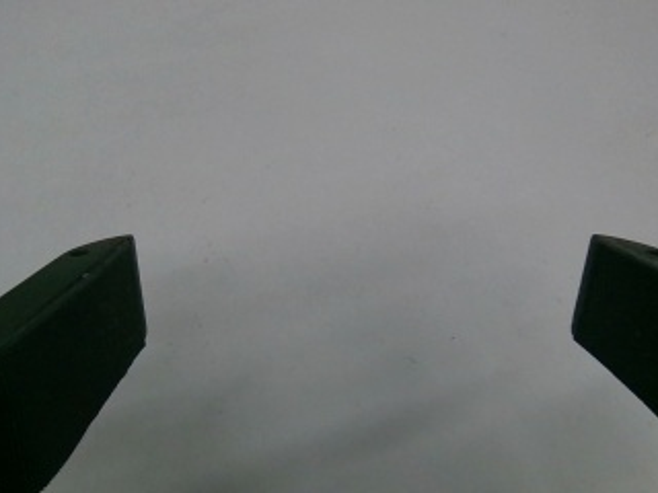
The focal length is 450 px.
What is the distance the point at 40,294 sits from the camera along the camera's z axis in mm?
68

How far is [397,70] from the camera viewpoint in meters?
0.19

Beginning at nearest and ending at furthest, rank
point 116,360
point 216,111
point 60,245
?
point 116,360 → point 60,245 → point 216,111

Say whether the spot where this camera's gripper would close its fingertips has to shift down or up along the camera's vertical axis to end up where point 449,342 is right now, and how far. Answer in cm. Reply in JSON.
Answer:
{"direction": "down", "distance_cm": 2.2}

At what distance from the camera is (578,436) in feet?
0.41

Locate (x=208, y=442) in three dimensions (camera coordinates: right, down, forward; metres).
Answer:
(-0.032, 0.052, 0.118)

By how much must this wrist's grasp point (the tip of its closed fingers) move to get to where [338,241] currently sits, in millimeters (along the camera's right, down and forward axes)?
(-7, -9, 37)

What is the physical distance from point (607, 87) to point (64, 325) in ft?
0.73

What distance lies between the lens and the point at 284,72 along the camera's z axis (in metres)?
0.19

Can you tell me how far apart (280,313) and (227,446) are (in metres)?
0.04

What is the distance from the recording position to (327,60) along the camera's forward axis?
193 mm

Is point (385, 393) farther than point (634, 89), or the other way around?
point (634, 89)

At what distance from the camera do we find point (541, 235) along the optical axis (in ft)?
0.52

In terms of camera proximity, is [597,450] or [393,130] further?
[393,130]

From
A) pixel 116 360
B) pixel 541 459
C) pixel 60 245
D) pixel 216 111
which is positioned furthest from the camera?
pixel 216 111

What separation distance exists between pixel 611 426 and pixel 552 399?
18 millimetres

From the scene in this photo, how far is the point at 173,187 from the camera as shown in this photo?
15.6 centimetres

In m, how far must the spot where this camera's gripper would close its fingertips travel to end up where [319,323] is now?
0.03

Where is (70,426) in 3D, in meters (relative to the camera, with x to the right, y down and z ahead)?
(-0.040, 0.028, 0.069)

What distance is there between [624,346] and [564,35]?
7.12 inches

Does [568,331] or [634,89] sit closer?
[568,331]

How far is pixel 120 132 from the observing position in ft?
0.55

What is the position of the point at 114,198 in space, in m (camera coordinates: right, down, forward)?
(-0.074, -0.017, 0.153)

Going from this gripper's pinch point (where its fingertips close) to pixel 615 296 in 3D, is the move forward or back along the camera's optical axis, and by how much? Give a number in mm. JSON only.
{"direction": "back", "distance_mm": 28}

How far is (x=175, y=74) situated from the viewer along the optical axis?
0.600 feet

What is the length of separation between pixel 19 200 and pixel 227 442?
108 millimetres

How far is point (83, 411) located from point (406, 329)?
3.59 inches
